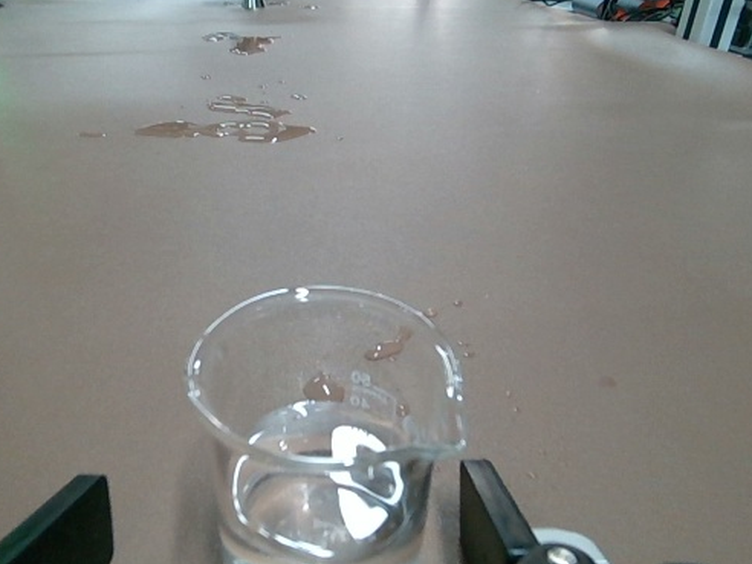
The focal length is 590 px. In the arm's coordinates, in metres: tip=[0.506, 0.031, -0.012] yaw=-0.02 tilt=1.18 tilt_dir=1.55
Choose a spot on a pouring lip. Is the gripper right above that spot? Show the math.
Pouring lip: pixel (451, 447)
Where the gripper would land: (285, 469)
Offset right in the picture ≈ 0.048 m
Offset up in the picture ≈ 0.009 m
Picture right, in the arm's axes = (cos(yaw), sin(yaw)) = (cos(-0.02), sin(-0.02)) = (1.000, -0.020)
Picture up, in the arm's axes = (-sin(yaw), cos(yaw)) = (0.020, 1.000)
Move = offset right × picture right + offset up × picture up = 0.048 × (1.000, -0.020) + 0.009 × (0.020, 1.000) = (0.048, 0.008) m
Goal = tip + move = (0.506, 0.031) + (0.048, 0.008) = (0.554, 0.039) m
Distance to move = √(0.048² + 0.008²) = 0.049 m
Lined up (within 0.02 m)? 0.049 ≥ 0.02, so no
